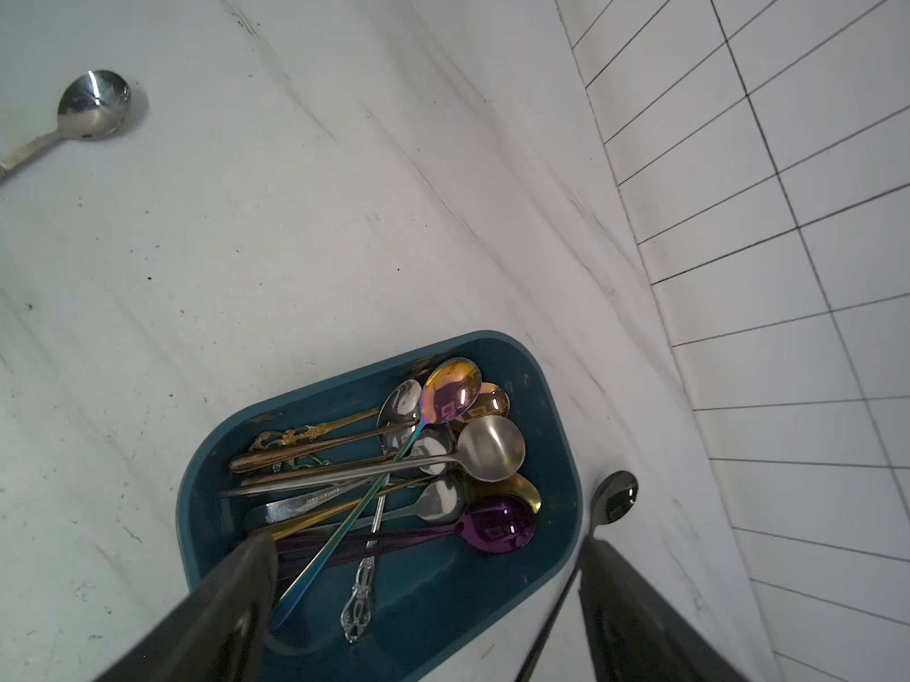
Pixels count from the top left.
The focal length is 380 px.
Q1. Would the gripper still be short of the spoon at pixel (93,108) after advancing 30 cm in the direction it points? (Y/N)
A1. N

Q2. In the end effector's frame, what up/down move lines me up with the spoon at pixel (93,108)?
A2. 10.5 cm up

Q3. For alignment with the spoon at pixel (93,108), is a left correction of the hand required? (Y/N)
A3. Y

